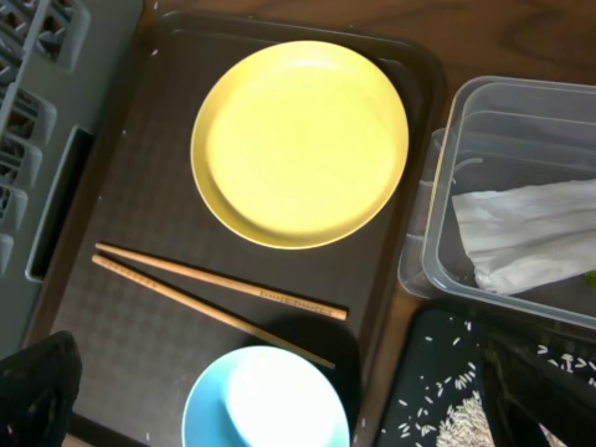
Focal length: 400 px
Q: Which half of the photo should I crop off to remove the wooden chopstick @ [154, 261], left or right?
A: left
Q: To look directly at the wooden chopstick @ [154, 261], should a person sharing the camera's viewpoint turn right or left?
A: left
